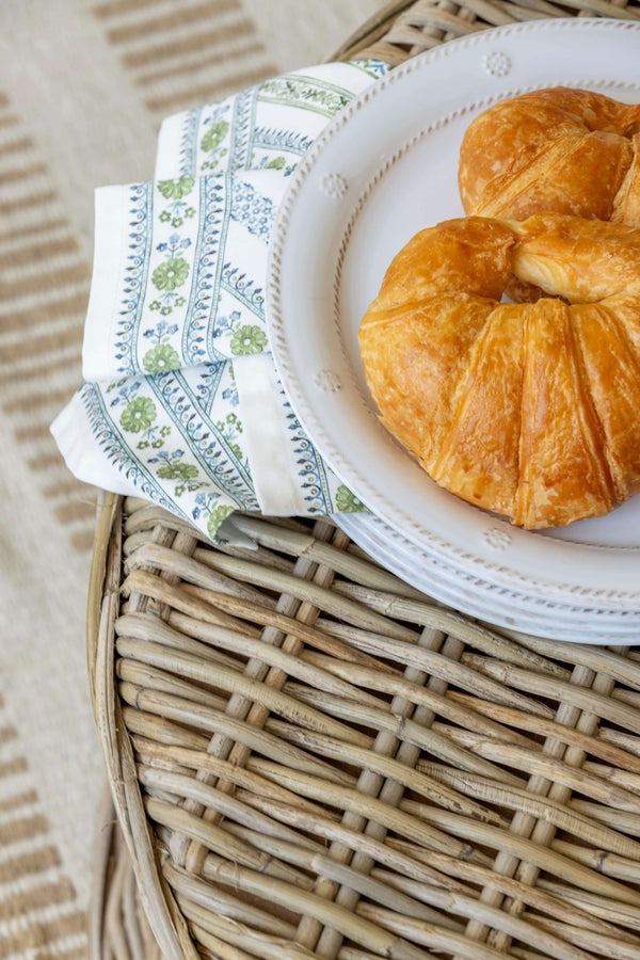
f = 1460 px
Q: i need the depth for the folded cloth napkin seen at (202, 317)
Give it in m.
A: 0.683
